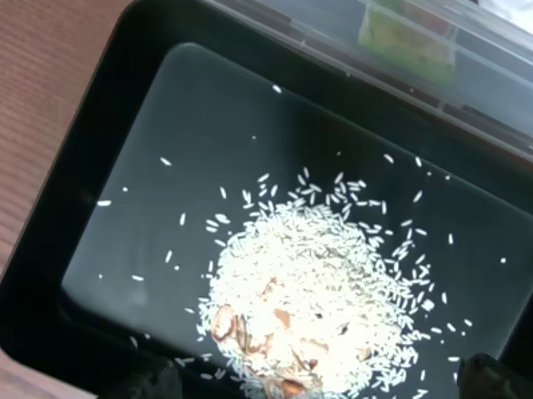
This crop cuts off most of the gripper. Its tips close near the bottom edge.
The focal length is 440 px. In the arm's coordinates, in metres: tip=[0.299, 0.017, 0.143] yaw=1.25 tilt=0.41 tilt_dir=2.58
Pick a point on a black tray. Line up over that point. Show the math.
Black tray: at (181, 104)
Spot straight below the gripper: (287, 271)
Offset right in the picture ≈ -0.057 m
Offset up in the picture ≈ 0.090 m
Picture right, in the arm's axes = (cos(yaw), sin(yaw)) = (cos(1.25), sin(1.25)) = (0.315, 0.949)
Picture up, in the arm's axes = (-sin(yaw), cos(yaw)) = (-0.949, 0.315)
Move = offset right × picture right + offset up × picture up = -0.057 × (0.315, 0.949) + 0.090 × (-0.949, 0.315) = (-0.103, -0.026) m
Goal = tip + move = (0.299, 0.017) + (-0.103, -0.026) = (0.196, -0.009) m
Distance to move = √((-0.103)² + (-0.026)²) = 0.106 m
Lined up before moving (within 0.02 m)? 0.106 ≥ 0.02, so no
